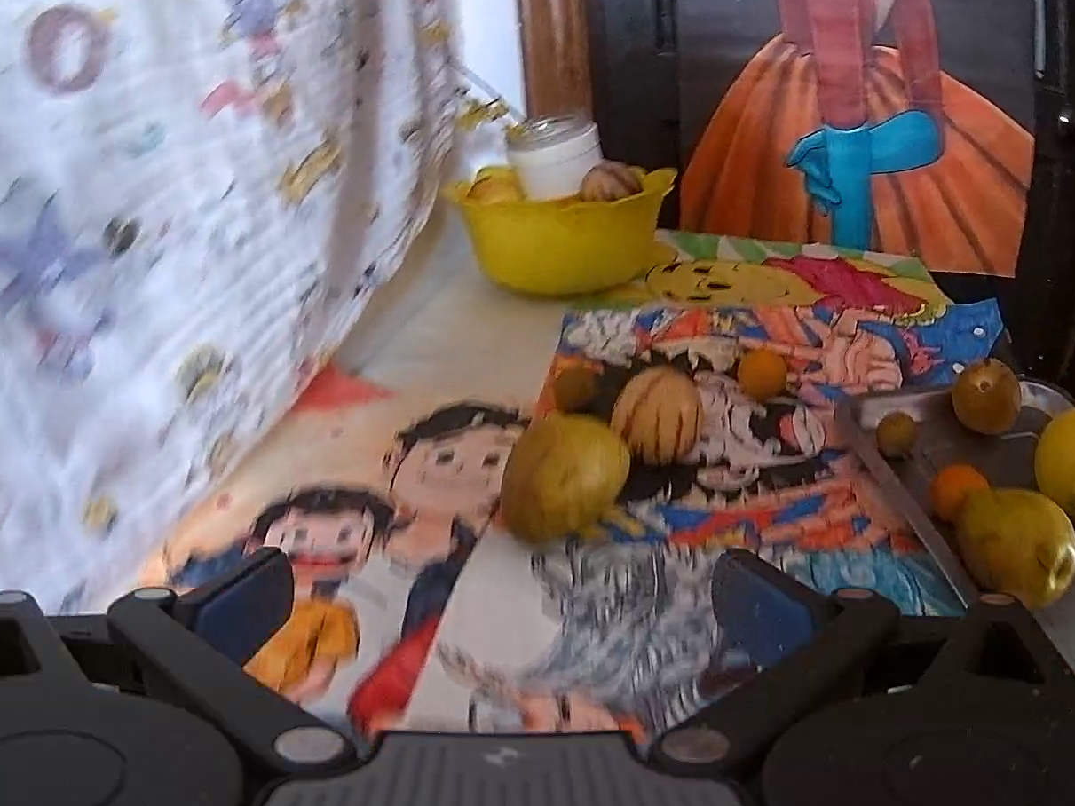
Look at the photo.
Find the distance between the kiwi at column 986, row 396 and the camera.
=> about 32.6 cm
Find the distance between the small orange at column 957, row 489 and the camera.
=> about 27.0 cm
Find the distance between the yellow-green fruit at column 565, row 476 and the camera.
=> about 28.7 cm
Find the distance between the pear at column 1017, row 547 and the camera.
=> about 20.5 cm
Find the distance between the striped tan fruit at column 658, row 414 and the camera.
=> about 33.8 cm
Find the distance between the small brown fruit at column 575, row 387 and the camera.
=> about 41.3 cm
